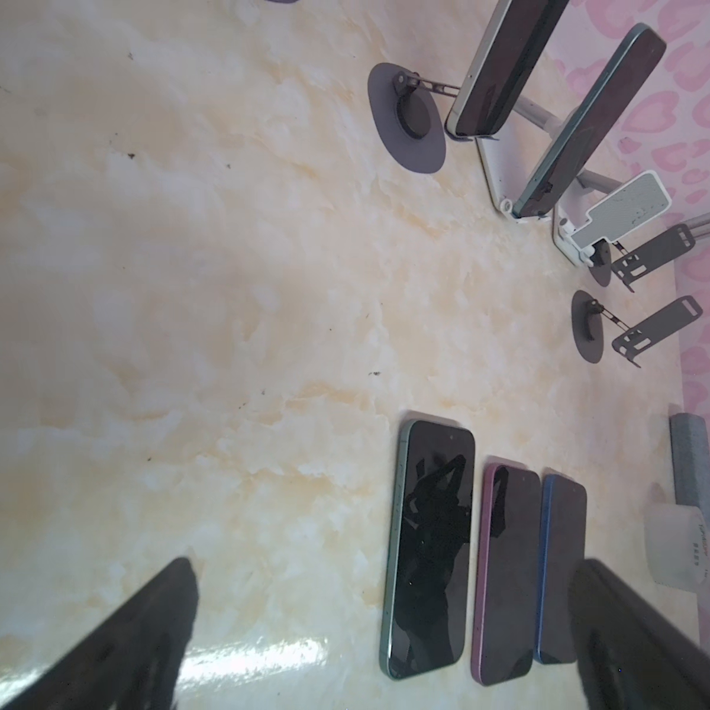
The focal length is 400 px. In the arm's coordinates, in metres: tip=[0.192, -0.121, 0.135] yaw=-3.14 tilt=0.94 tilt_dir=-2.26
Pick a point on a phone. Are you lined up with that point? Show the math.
Phone: at (429, 536)
Where the gripper would land if lowered vertically: (208, 512)
Error right in the picture ~ 0.141 m
Error up in the picture ~ -0.027 m
Picture right, in the arm's axes = (cos(yaw), sin(yaw)) = (cos(-3.14), sin(-3.14)) = (-1.000, -0.002)
Picture up, in the arm's axes = (-sin(yaw), cos(yaw)) = (0.002, -1.000)
Move = error right * picture right + error up * picture up = 0.141 * (-1.000, -0.002) + (-0.027) * (0.002, -1.000) = (-0.141, 0.027) m
Target = tip + move = (0.192, -0.121) + (-0.141, 0.027) = (0.051, -0.094) m
Distance to move = sqrt((-0.141)**2 + 0.027**2) = 0.144 m
Lined up (within 0.02 m)? 0.144 >= 0.02, so no
